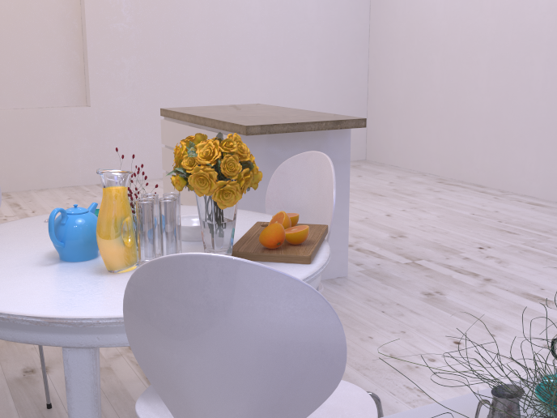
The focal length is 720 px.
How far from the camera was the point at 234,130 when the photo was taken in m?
3.35

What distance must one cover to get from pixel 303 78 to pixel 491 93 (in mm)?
1935

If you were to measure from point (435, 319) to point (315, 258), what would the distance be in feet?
4.79

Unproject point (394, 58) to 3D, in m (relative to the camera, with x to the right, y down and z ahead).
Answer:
(1.15, -1.49, 7.19)

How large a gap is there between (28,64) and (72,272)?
479 centimetres

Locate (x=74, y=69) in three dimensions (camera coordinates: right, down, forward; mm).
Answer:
(-1807, -1235, 6274)

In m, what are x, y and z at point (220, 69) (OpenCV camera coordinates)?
(-0.55, -1.32, 6.79)

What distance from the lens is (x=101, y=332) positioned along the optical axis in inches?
60.3

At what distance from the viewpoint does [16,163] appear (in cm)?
606

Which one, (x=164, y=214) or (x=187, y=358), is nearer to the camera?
(x=187, y=358)

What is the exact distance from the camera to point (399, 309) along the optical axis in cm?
335

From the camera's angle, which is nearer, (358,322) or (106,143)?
(358,322)

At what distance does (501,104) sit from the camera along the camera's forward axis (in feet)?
19.8

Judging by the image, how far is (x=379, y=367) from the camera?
108 inches

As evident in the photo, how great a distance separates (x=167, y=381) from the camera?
52.7 inches

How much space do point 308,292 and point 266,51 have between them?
19.7ft

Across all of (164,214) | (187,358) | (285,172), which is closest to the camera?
(187,358)

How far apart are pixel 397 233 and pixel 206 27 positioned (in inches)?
120

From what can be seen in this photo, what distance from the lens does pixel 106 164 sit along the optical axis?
6.44 meters

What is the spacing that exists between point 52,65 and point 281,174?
4.29 m

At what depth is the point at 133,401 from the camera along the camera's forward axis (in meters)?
2.45

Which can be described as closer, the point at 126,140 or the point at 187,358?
the point at 187,358

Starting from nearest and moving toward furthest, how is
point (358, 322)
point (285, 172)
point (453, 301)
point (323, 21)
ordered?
1. point (285, 172)
2. point (358, 322)
3. point (453, 301)
4. point (323, 21)
